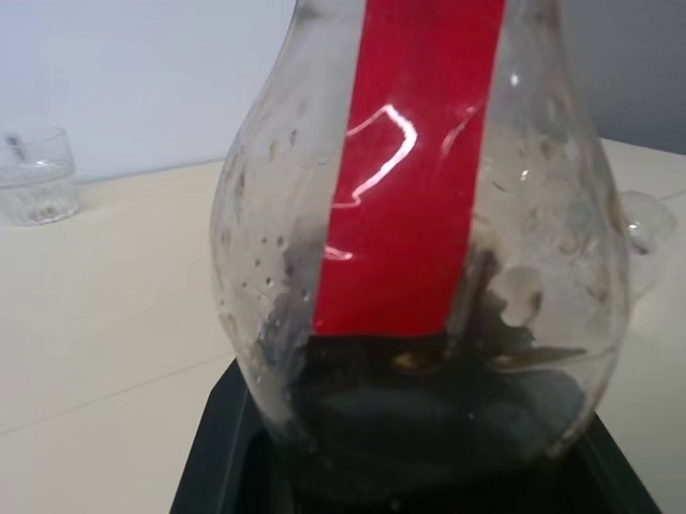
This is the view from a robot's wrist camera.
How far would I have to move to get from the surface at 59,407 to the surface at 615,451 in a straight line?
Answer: about 0.248 m
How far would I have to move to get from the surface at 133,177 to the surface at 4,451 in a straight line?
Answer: about 0.404 m
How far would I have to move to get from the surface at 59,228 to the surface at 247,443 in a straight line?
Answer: about 0.445 m
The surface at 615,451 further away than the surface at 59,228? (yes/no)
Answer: no
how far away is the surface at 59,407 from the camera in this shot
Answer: about 0.215 m
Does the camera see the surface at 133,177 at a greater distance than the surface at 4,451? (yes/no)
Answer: yes
